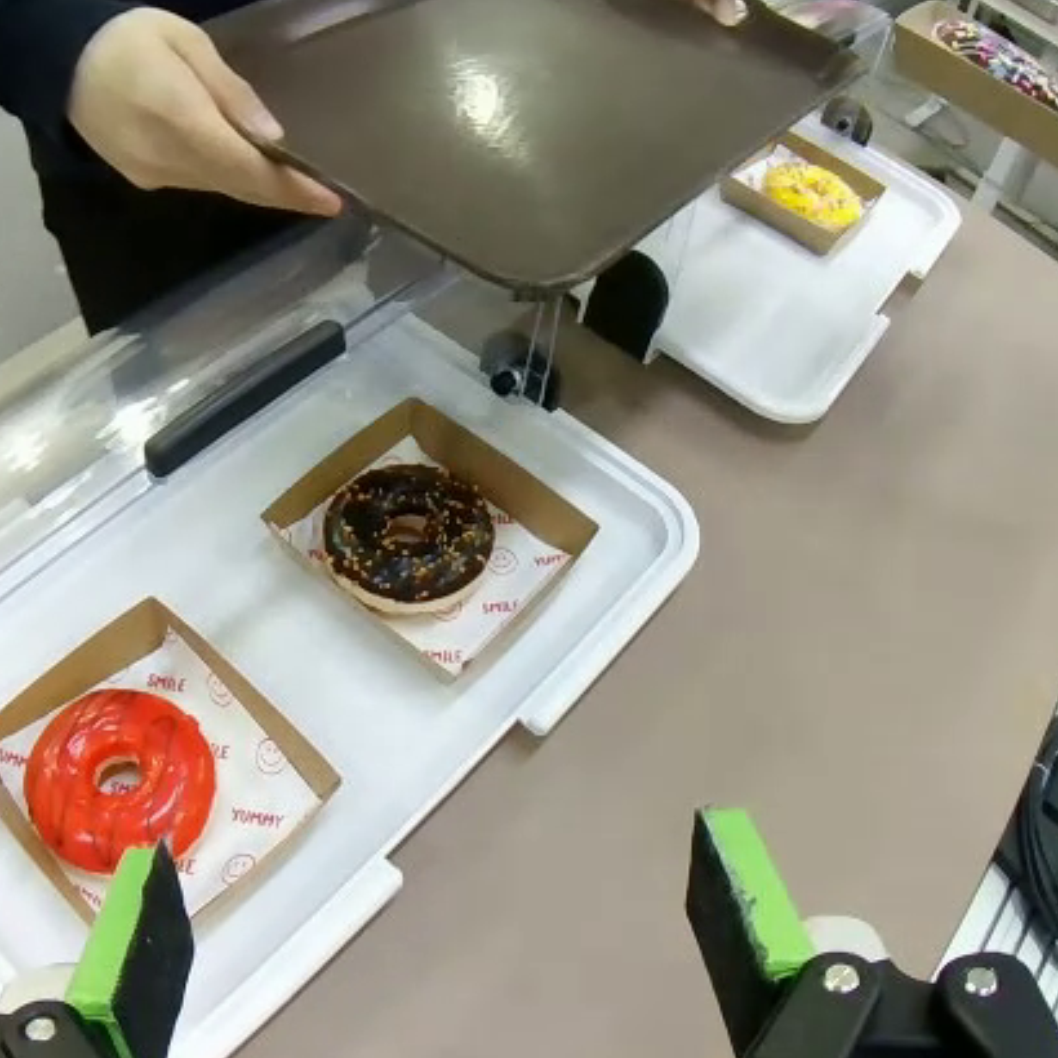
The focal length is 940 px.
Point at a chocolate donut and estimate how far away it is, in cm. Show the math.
Location: (406, 525)
Edges: (323, 539), (494, 539)
Size in pixels = 494 - 323 = 171 px
Actual size: about 9.1 cm
Distance from the camera = focal length * actual size / size in pixels = 940 * 9.1 / 171 = 50.0 cm
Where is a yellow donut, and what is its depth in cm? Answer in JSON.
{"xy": [808, 189], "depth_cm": 73.5}
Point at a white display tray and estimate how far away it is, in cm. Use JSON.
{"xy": [184, 538], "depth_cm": 52.3}
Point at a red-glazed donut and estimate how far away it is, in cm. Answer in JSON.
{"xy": [114, 728], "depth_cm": 42.1}
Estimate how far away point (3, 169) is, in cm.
216.6
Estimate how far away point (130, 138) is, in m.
0.388
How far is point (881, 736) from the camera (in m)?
0.492
